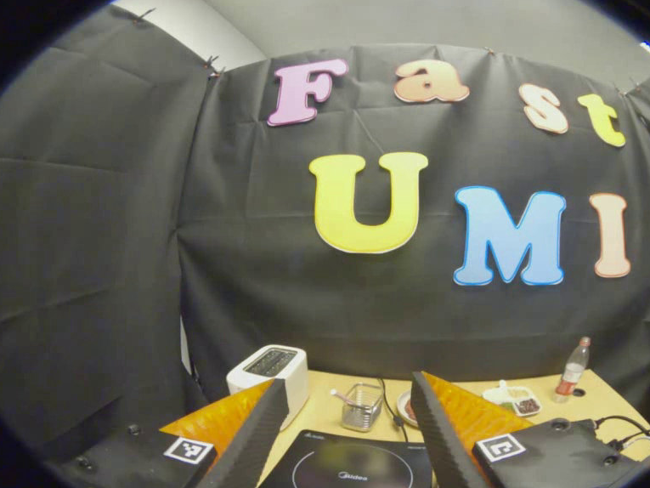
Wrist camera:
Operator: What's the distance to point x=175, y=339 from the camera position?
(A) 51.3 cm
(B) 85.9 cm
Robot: (B) 85.9 cm
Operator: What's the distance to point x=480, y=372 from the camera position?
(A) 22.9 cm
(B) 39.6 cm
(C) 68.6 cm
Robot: (C) 68.6 cm
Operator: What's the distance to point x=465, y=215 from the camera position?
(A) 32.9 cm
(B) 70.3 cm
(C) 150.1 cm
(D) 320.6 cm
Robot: (B) 70.3 cm
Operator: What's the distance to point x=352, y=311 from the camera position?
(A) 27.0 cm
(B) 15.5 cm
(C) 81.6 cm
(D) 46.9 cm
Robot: (C) 81.6 cm
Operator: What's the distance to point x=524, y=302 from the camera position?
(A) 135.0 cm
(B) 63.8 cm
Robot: (B) 63.8 cm
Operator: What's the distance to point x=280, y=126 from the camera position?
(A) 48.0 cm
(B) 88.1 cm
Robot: (B) 88.1 cm
